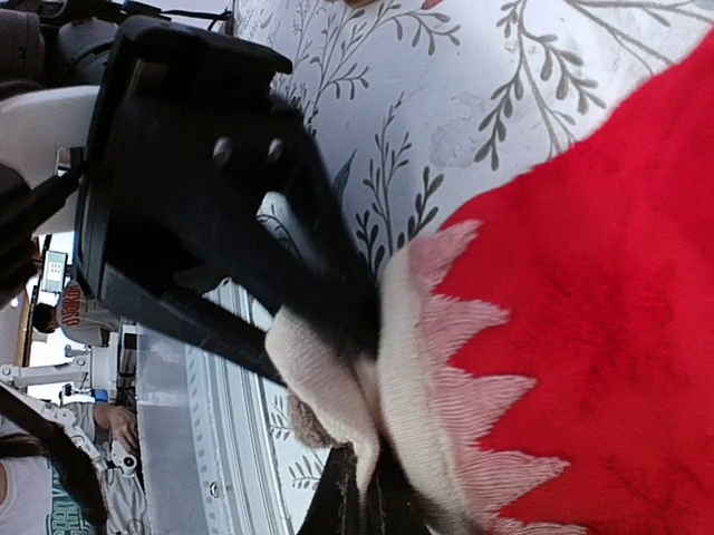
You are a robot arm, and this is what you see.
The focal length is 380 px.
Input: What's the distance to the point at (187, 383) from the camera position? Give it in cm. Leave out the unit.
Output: 26.4
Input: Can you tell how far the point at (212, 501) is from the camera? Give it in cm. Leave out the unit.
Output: 20.3
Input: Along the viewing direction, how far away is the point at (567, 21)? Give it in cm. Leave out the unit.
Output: 7.0
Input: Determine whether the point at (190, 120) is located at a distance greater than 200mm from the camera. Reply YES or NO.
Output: NO.
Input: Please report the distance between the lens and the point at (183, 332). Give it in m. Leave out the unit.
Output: 0.095
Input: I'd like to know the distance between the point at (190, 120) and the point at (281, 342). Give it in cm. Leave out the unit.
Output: 6.0
